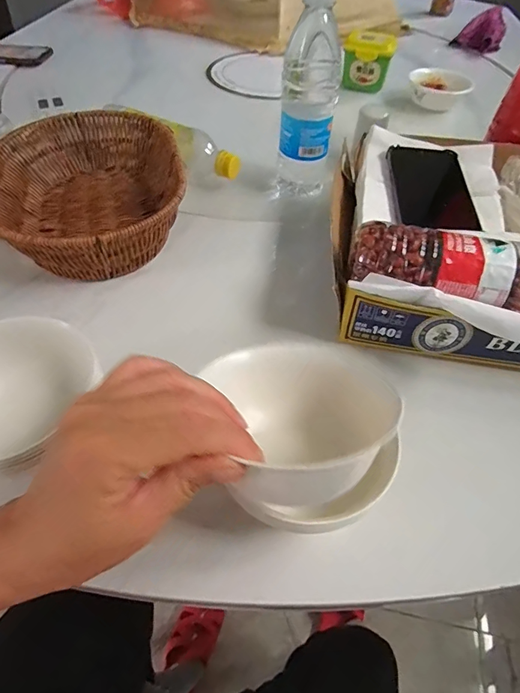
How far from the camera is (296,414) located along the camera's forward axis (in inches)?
9.82

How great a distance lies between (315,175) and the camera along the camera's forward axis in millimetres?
596

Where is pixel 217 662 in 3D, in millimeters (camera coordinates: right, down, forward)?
(-88, 656, 864)

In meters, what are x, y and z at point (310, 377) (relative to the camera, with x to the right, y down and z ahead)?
(0.031, 0.019, 0.251)

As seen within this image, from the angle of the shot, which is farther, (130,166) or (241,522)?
(130,166)

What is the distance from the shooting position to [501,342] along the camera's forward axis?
0.342 metres

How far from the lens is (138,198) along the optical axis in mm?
527

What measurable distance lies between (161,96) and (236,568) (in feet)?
2.670

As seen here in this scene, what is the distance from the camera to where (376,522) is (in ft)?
1.260

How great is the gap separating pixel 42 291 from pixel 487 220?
1.466ft

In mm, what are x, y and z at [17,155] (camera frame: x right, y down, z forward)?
(-292, -231, 503)

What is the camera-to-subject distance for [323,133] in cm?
48.9

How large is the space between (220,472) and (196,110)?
0.756 m

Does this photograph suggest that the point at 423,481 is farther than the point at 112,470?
Yes

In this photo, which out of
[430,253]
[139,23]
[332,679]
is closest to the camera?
[430,253]

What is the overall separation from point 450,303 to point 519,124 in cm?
33.5

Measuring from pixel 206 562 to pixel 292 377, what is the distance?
133mm

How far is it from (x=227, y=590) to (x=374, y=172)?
416mm

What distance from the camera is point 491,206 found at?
0.423 meters

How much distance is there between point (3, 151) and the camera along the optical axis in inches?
18.90

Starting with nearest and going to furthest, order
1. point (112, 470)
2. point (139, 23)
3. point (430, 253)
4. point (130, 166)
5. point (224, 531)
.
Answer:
point (112, 470) → point (224, 531) → point (430, 253) → point (130, 166) → point (139, 23)

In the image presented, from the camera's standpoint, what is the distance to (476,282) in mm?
315

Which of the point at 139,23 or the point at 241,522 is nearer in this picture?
the point at 241,522
